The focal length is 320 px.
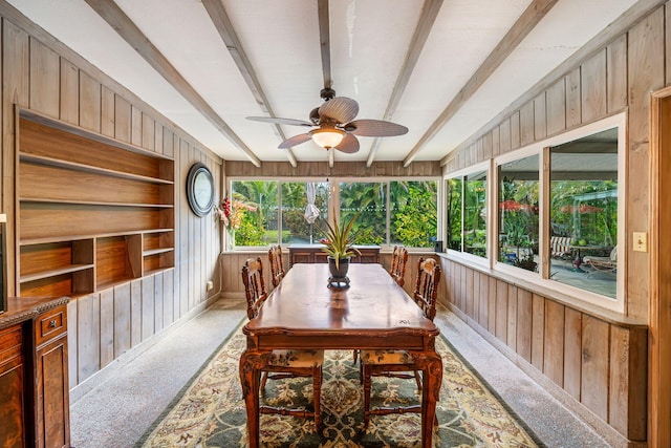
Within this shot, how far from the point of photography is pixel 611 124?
2062 millimetres

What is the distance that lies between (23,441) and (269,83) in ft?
8.58

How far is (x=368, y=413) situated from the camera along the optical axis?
2.01 metres

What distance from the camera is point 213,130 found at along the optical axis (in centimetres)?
389

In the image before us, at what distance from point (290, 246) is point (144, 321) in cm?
255

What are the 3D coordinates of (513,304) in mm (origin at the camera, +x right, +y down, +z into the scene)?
(1692, 769, 3043)

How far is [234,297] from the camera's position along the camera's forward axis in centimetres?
541

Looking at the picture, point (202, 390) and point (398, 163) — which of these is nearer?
point (202, 390)

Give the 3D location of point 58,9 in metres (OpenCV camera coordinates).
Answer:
(-1.51, -1.16, 1.74)

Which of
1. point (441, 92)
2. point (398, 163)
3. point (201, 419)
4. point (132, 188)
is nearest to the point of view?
point (201, 419)

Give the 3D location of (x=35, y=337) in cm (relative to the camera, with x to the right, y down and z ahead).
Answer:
(-146, 55, 156)

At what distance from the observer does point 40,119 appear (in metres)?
2.13

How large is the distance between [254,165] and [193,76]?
310 cm

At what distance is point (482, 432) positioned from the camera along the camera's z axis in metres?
2.02

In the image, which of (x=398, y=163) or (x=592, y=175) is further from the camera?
(x=398, y=163)

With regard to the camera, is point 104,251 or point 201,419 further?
point 104,251

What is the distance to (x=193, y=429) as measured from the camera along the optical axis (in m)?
2.05

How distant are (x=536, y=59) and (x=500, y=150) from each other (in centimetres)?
135

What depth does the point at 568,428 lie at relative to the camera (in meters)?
2.07

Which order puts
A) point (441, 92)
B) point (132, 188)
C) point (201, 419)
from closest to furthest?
point (201, 419), point (441, 92), point (132, 188)

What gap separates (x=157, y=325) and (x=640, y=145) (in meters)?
4.37

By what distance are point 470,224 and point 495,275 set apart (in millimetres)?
1221

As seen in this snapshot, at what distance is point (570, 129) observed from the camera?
2.40 meters
